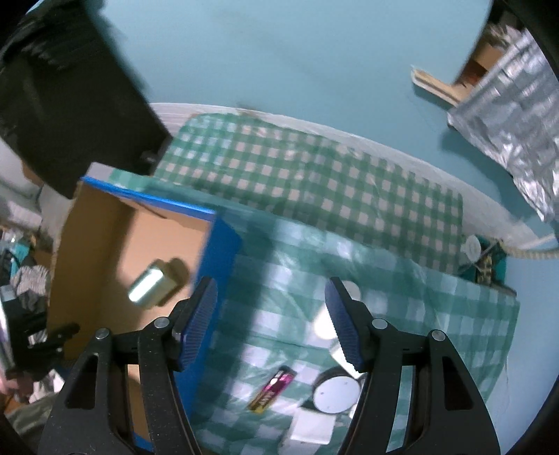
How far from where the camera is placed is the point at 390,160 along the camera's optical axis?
2.066 feet

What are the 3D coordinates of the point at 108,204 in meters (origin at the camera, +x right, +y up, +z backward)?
(-0.254, 0.035, -0.266)

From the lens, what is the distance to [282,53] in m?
0.42

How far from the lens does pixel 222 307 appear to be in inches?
10.18

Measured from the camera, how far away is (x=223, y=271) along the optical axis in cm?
23.2

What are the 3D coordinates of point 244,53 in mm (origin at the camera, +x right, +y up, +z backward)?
(-75, 481, -452)

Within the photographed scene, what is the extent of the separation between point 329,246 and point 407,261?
0.12 metres

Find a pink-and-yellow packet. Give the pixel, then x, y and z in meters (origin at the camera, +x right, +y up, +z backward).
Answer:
(271, 392), at (0.000, -0.208, -0.213)

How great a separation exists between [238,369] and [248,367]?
1.4 cm

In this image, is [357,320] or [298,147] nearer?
[357,320]

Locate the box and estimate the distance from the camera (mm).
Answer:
(98, 228), 256 mm

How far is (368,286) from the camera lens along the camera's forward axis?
0.815ft

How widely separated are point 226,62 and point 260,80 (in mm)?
120

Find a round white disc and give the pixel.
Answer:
(335,390)

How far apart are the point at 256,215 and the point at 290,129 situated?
531 millimetres

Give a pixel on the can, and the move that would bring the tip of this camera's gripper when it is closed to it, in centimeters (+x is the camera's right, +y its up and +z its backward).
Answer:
(150,287), offset (-15.3, -4.0, -10.5)

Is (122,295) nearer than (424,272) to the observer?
No

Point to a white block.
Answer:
[311,427]

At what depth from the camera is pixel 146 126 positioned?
2.773 ft

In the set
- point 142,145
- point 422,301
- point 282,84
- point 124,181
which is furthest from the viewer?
point 142,145

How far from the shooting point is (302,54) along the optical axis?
41.2 centimetres

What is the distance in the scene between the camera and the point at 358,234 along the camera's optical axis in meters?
0.61
